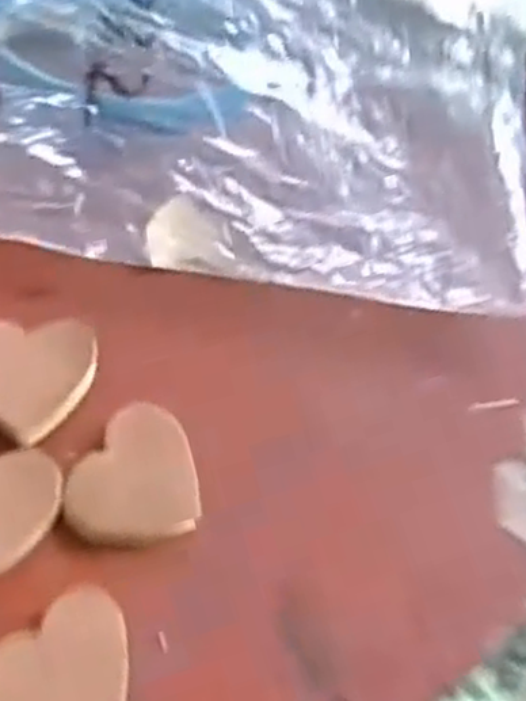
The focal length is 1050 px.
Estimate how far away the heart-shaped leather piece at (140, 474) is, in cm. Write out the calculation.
Opposite edges: (134, 402), (134, 546)
True span: about 3.5 cm
Span in pixels = 546 - 402 = 144 px
Depth = focal length * true span / span in pixels = 1050 * 3.5 / 144 = 25.5 cm
